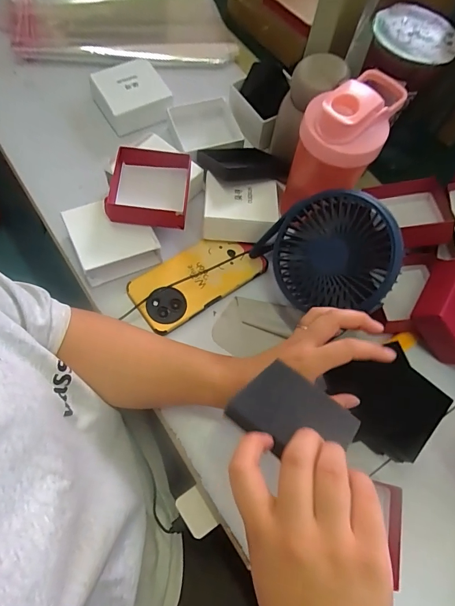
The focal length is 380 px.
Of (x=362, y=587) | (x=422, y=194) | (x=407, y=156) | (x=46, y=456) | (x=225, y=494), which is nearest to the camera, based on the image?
(x=362, y=587)

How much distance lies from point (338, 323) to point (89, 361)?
23.3 cm

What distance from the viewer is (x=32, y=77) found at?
60.2 cm

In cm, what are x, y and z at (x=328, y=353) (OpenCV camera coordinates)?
(8.6, 4.5, 32.5)

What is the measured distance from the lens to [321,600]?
18.3cm

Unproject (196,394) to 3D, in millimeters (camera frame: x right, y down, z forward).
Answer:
(-31, 89, 355)

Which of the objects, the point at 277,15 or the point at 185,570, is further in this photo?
the point at 277,15

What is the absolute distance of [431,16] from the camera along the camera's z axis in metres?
0.442

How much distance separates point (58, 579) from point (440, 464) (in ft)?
1.247

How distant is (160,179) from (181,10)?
1.352ft

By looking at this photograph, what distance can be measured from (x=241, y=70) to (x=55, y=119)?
309mm

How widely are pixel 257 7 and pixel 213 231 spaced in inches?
17.93

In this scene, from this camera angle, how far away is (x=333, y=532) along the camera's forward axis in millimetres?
191

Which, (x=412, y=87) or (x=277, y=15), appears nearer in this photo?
(x=412, y=87)

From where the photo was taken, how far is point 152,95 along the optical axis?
21.62 inches

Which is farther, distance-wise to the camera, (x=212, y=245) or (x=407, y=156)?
(x=407, y=156)

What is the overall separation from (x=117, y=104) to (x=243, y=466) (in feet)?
1.700

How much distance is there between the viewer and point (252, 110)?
539mm

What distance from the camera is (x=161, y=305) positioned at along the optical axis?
0.442 metres

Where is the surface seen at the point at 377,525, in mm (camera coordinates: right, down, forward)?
(80, 120, 198)

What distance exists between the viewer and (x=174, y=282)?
17.87 inches

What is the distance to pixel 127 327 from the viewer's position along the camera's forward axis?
1.277 ft

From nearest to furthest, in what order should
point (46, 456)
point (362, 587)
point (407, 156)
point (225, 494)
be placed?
point (362, 587)
point (46, 456)
point (225, 494)
point (407, 156)
